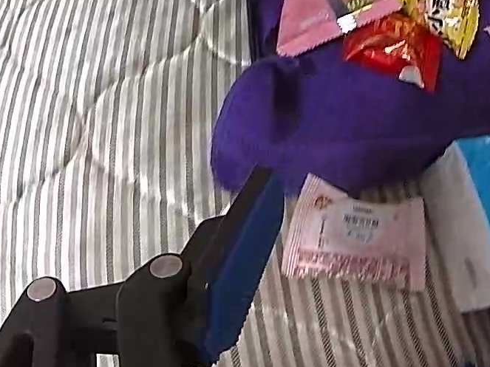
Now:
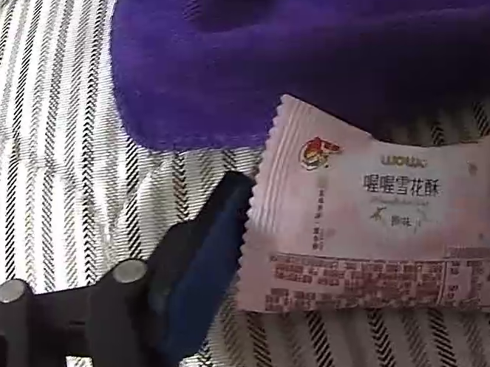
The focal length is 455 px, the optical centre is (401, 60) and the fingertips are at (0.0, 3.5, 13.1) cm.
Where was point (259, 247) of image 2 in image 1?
[293, 245]
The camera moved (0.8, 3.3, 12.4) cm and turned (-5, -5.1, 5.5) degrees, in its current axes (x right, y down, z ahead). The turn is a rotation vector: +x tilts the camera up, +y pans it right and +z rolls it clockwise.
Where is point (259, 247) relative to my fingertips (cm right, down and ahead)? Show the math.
In image 1: (293, 245)
Lens distortion: noticeable, but triangulation still works here
Corrected for the turn = (293, 245) rotated by (5, 5.1, -5.5) degrees = (353, 205)
Parallax in x = 353 - 259 = 94 px
Pixels from centre = 353 - 401 = -48 px
Depth = (focal length * move right - pixels from centre * move ahead) / parallax = (455 * 0.8 - (-48) * 12.4) / 94 = (364 - (-595.2)) / 94 = 959.2 / 94 = 10.2 cm
Right of the camera ≈ -3.5 cm
Down from the camera ≈ 4.6 cm
Offset = (right, down, depth) - fingertips = (-3.5, 4.6, 10.2) - (0.0, 3.5, 13.1) = (-3.5, 1.1, -2.9) cm
If I closed now, would that point be between the fingertips? maybe
